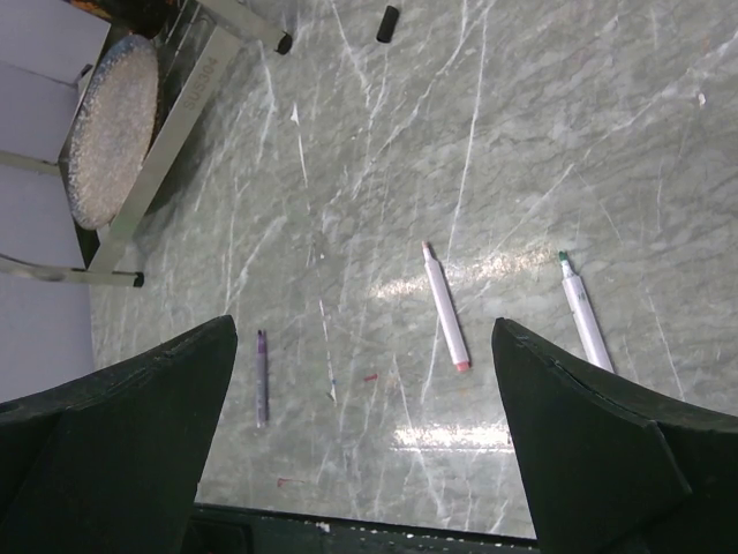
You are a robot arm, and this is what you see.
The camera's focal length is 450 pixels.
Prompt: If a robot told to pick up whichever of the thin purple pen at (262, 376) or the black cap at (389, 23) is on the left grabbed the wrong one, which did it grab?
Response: the black cap

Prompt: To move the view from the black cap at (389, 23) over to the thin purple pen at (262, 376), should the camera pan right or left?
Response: left

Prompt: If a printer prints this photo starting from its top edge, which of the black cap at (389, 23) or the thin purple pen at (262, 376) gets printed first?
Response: the black cap

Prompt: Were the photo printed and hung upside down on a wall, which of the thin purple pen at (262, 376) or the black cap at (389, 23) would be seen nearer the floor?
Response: the black cap

